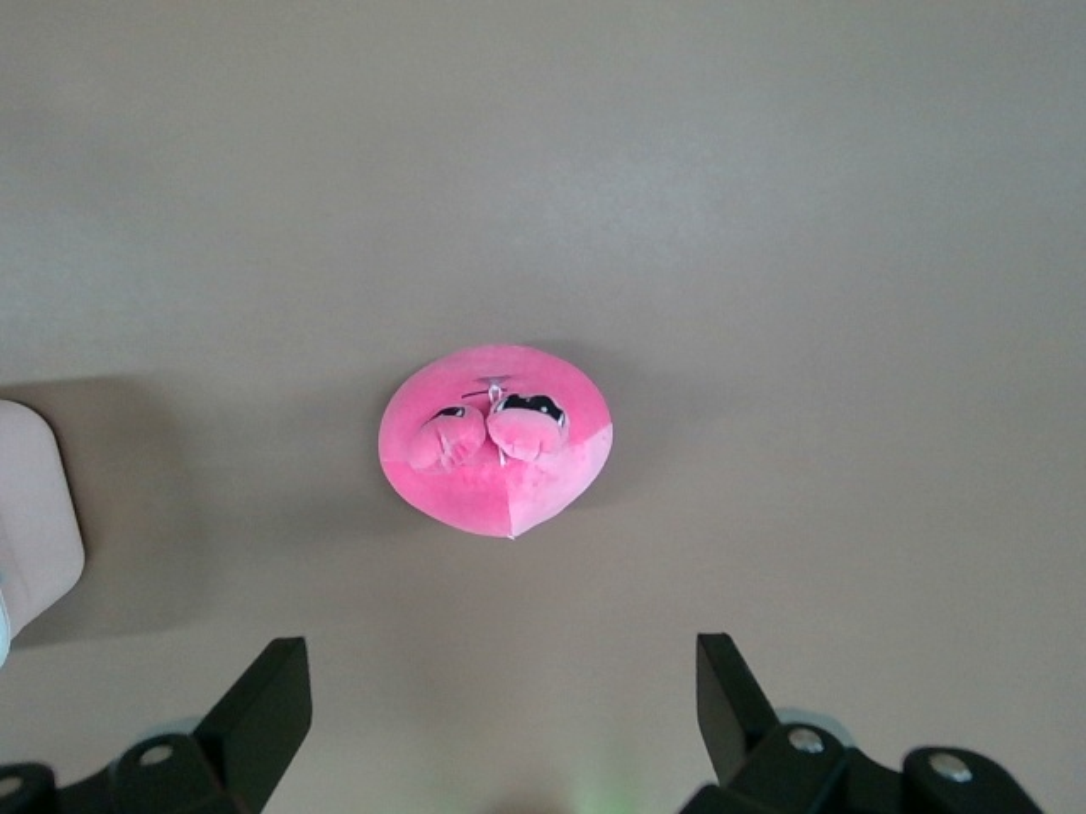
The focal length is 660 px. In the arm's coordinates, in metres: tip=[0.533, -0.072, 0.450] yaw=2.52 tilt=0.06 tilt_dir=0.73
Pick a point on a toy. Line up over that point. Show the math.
Toy: pixel (496, 433)
Spot straight below the gripper: (532, 426)
Gap right in the image ≈ -0.025 m
Gap up in the image ≈ -0.005 m
Image right, in the arm's axes = (cos(yaw), sin(yaw)) = (cos(2.52), sin(2.52)) = (-0.813, 0.582)
Image up, in the arm's axes = (-sin(yaw), cos(yaw)) = (-0.582, -0.813)
Move = gap right * image right + gap up * image up = -0.025 * (-0.813, 0.582) + (-0.005) * (-0.582, -0.813) = (0.023, -0.010) m
Goal = tip + move = (0.533, -0.072) + (0.023, -0.010) = (0.556, -0.082) m
Distance to move = sqrt(0.023^2 + (-0.010)^2) = 0.025 m
Lined up already (within 0.02 m)? 0.025 >= 0.02, so no
